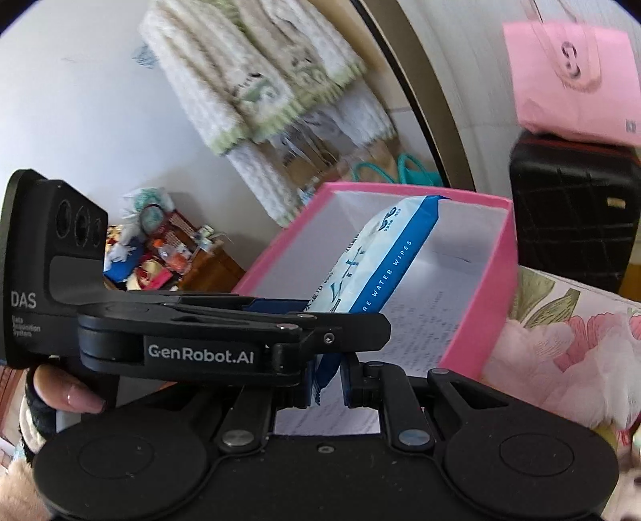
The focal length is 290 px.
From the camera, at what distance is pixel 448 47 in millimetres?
546

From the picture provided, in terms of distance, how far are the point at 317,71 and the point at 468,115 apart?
0.481 metres

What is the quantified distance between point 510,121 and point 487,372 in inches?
30.05

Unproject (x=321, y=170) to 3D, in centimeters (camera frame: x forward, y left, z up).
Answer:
(141.4, 1.6, 56.3)

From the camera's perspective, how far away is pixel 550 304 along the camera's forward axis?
0.215 metres

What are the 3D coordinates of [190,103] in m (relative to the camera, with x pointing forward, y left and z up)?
(0.655, 0.373, 0.502)

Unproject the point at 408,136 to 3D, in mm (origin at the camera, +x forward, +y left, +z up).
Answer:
(1036, -329, 578)

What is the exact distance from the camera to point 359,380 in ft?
0.309

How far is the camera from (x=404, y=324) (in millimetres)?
287

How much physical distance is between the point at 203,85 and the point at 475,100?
74.8cm

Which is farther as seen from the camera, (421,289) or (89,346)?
(421,289)

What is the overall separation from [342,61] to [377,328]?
0.932 m

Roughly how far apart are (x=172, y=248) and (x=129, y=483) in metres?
1.186

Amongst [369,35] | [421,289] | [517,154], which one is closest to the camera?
[421,289]

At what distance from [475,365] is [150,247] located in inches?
50.23

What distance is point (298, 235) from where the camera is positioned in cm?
31.1

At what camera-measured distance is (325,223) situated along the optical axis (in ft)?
1.082

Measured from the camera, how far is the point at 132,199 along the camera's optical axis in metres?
1.065

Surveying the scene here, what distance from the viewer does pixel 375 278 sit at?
0.408ft

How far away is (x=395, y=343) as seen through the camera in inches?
10.98

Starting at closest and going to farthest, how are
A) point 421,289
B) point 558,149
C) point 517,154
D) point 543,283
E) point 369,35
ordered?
point 543,283
point 421,289
point 558,149
point 517,154
point 369,35

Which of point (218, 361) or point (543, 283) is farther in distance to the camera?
point (543, 283)

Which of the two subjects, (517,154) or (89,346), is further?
(517,154)
